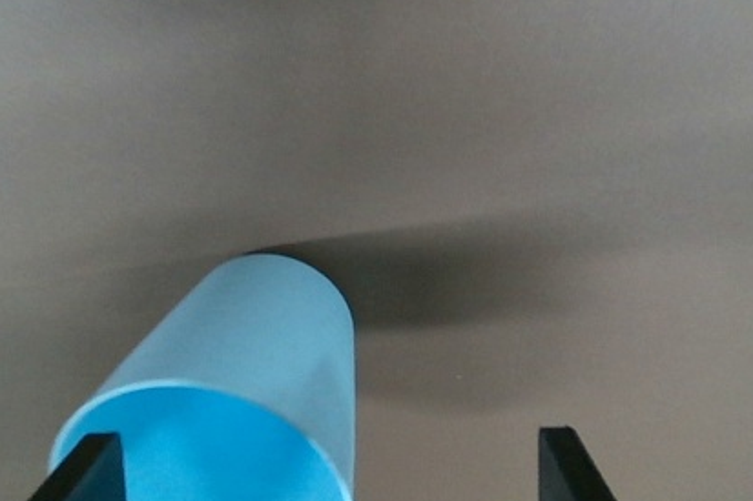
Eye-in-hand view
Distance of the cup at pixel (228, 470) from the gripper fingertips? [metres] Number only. 0.080
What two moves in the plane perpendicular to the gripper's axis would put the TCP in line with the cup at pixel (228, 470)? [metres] left by 0.037 and down by 0.040
